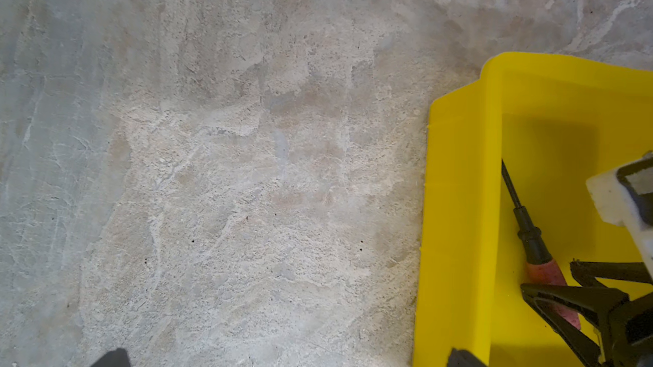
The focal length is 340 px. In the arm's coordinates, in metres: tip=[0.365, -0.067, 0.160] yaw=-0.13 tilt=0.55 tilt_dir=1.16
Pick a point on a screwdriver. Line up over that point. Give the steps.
Screwdriver: pixel (531, 240)
Going straight down, the gripper lands at: (252, 259)
Offset right in the image ≈ 0.221 m
Offset up in the image ≈ 0.009 m
Image right, in the arm's axes = (cos(yaw), sin(yaw)) = (cos(-0.13), sin(-0.13)) = (0.992, -0.130)
Image up, in the arm's axes = (-sin(yaw), cos(yaw)) = (0.130, 0.992)
Move = offset right × image right + offset up × image up = 0.221 × (0.992, -0.130) + 0.009 × (0.130, 0.992) = (0.220, -0.020) m
Target = tip + move = (0.365, -0.067) + (0.220, -0.020) = (0.585, -0.087) m
Distance to move = √(0.220² + (-0.020)²) = 0.221 m
Lined up already (within 0.02 m)? 0.221 ≥ 0.02, so no
